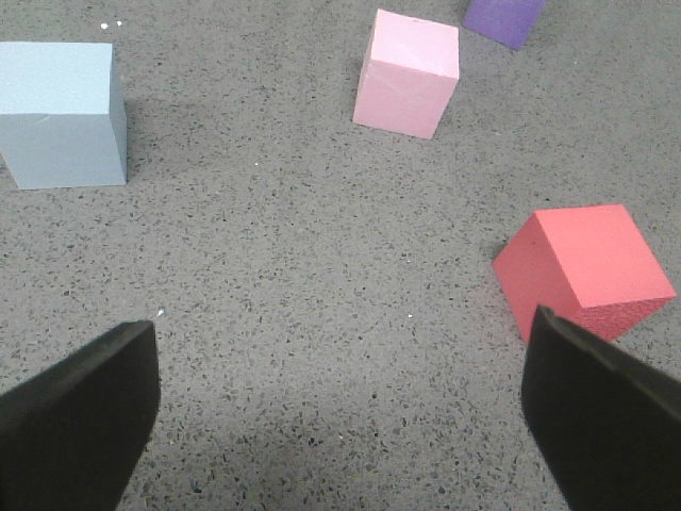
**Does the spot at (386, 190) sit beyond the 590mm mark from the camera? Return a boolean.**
False

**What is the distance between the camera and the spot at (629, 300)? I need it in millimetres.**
Close to 274mm.

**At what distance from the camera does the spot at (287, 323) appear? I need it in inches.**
Looks like 11.6in.

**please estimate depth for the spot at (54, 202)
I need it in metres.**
Looks like 0.313m.

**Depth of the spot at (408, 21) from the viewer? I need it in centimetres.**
Estimated at 38.0cm.

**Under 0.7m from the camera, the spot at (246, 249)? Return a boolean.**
True

